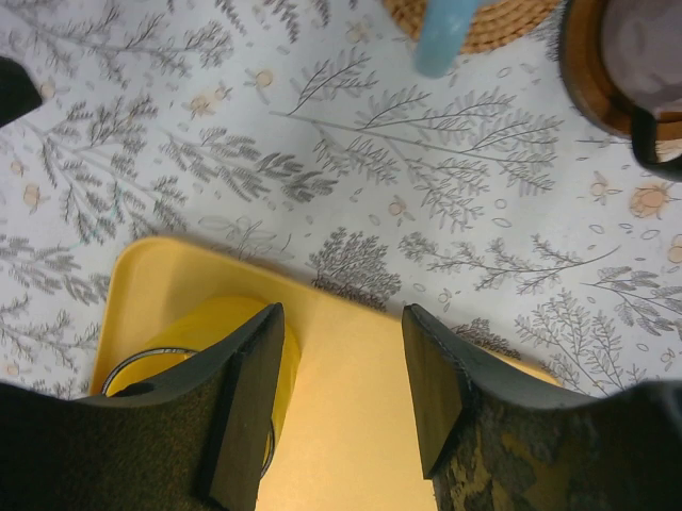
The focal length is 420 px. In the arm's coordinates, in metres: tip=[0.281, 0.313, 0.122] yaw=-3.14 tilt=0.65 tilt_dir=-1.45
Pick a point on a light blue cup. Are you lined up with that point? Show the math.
Light blue cup: pixel (449, 16)
Going straight down, the gripper lands at: (361, 249)
Offset right in the picture ≈ 0.034 m
Offset up in the picture ≈ 0.098 m
Picture right, in the arm's axes = (cos(yaw), sin(yaw)) = (cos(-3.14), sin(-3.14)) = (-1.000, -0.002)
Picture up, in the arm's axes = (-sin(yaw), cos(yaw)) = (0.002, -1.000)
Move = offset right × picture right + offset up × picture up = 0.034 × (-1.000, -0.002) + 0.098 × (0.002, -1.000) = (-0.034, -0.098) m
Target = tip + move = (0.281, 0.313) + (-0.034, -0.098) = (0.247, 0.215) m
Length of the move = √((-0.034)² + (-0.098)²) = 0.104 m
Lined up (within 0.02 m)? 0.104 ≥ 0.02, so no
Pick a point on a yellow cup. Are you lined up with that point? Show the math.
Yellow cup: pixel (216, 318)
Going straight down, the gripper lands at: (361, 249)
Offset right in the picture ≈ -0.077 m
Offset up in the picture ≈ -0.031 m
Picture right, in the arm's axes = (cos(yaw), sin(yaw)) = (cos(-3.14), sin(-3.14)) = (-1.000, -0.002)
Picture up, in the arm's axes = (-sin(yaw), cos(yaw)) = (0.002, -1.000)
Move = offset right × picture right + offset up × picture up = -0.077 × (-1.000, -0.002) + (-0.031) × (0.002, -1.000) = (0.077, 0.031) m
Target = tip + move = (0.281, 0.313) + (0.077, 0.031) = (0.358, 0.344) m
Length of the move = √(0.077² + 0.031²) = 0.083 m
Lined up (within 0.02 m)? 0.083 ≥ 0.02, so no
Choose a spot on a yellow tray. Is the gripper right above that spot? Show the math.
Yellow tray: pixel (346, 455)
Going straight down, the gripper lands at: (361, 249)
Offset right in the picture ≈ -0.010 m
Offset up in the picture ≈ -0.150 m
Picture right, in the arm's axes = (cos(yaw), sin(yaw)) = (cos(-3.14), sin(-3.14)) = (-1.000, -0.002)
Picture up, in the arm's axes = (-sin(yaw), cos(yaw)) = (0.002, -1.000)
Move = offset right × picture right + offset up × picture up = -0.010 × (-1.000, -0.002) + (-0.150) × (0.002, -1.000) = (0.010, 0.150) m
Target = tip + move = (0.281, 0.313) + (0.010, 0.150) = (0.291, 0.463) m
Length of the move = √(0.010² + 0.150²) = 0.150 m
Lined up (within 0.02 m)? 0.150 ≥ 0.02, so no
